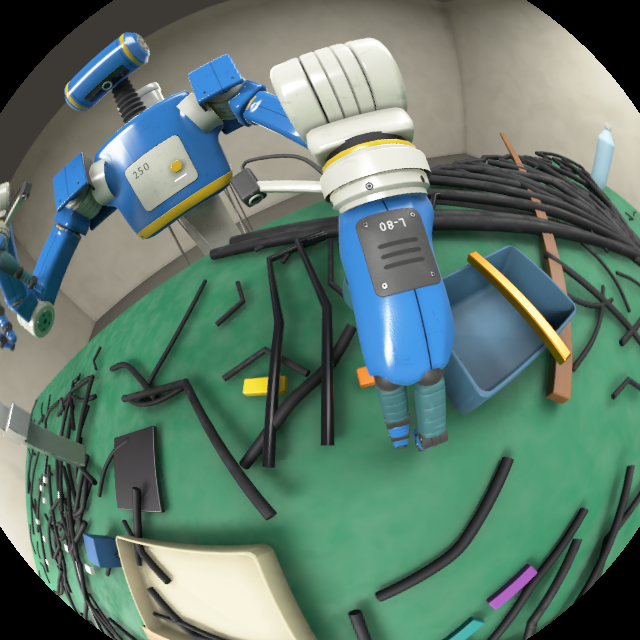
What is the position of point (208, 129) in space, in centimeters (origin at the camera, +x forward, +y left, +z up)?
(35.2, 25.5, 43.6)

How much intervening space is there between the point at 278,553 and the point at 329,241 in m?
0.399

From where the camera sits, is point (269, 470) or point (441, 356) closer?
point (441, 356)

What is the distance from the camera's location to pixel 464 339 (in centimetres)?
20.4

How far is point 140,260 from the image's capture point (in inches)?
86.59

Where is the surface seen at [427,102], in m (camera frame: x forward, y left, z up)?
(1.754, -1.378, 2.788)

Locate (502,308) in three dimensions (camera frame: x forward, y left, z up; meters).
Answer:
(0.208, -0.212, 0.013)

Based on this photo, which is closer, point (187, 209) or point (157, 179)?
point (157, 179)

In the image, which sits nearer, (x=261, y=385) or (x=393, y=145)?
(x=393, y=145)

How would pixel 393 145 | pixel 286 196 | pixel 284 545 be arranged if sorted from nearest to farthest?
pixel 393 145, pixel 284 545, pixel 286 196

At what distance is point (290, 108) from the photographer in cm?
8.6

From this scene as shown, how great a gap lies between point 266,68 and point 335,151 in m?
2.635

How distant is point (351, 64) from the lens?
2.53 inches

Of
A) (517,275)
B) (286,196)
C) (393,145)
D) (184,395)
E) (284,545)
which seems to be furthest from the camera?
(286,196)

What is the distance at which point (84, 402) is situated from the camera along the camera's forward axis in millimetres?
276

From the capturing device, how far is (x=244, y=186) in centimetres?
13.9

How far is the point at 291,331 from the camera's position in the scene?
275 mm

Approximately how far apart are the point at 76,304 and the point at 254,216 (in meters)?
3.099

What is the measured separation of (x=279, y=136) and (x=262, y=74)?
0.757m

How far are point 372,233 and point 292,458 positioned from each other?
19.7 cm

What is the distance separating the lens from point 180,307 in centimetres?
37.9

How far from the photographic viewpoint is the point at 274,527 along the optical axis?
0.482 ft

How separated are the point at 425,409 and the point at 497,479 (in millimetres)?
123
